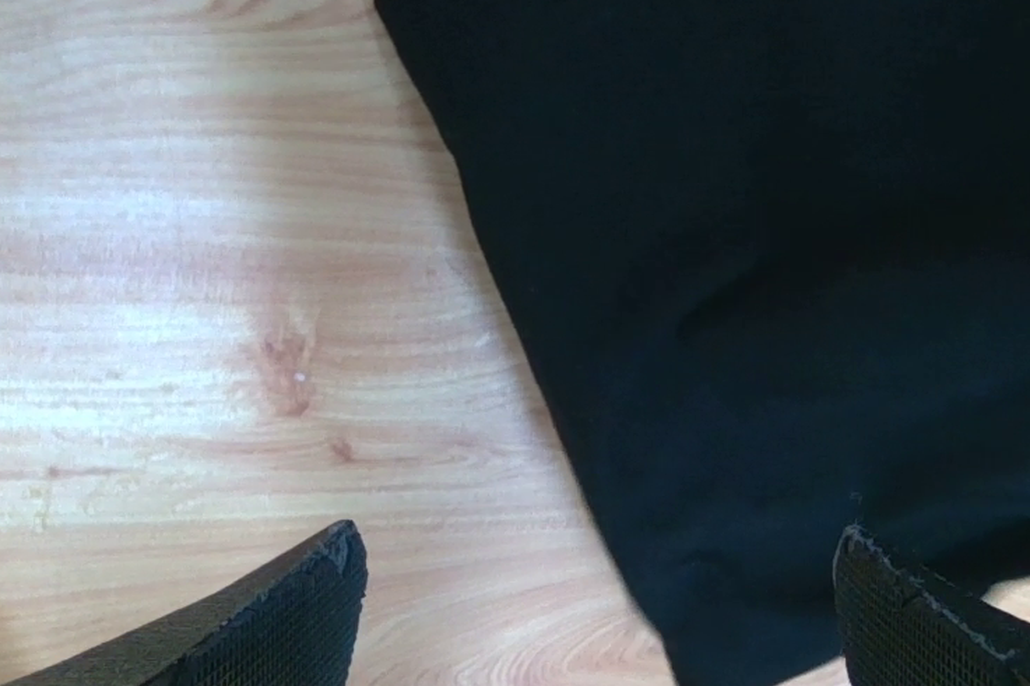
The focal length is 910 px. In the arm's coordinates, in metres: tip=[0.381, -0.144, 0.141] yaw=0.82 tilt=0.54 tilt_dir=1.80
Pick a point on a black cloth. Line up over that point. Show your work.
Black cloth: pixel (976, 199)
Where the gripper would land: (457, 310)
Error right in the picture: about 0.162 m
Error up in the picture: about 0.026 m
Picture right, in the arm's axes = (cos(yaw), sin(yaw)) = (cos(0.82), sin(0.82)) = (0.682, 0.731)
Picture up, in the arm's axes = (-sin(yaw), cos(yaw)) = (-0.731, 0.682)
Move = error right * picture right + error up * picture up = 0.162 * (0.682, 0.731) + 0.026 * (-0.731, 0.682) = (0.091, 0.136) m
Target = tip + move = (0.381, -0.144) + (0.091, 0.136) = (0.472, -0.008) m
Length of the move = sqrt(0.091^2 + 0.136^2) = 0.164 m
Lined up already (within 0.02 m)? 0.164 >= 0.02, so no
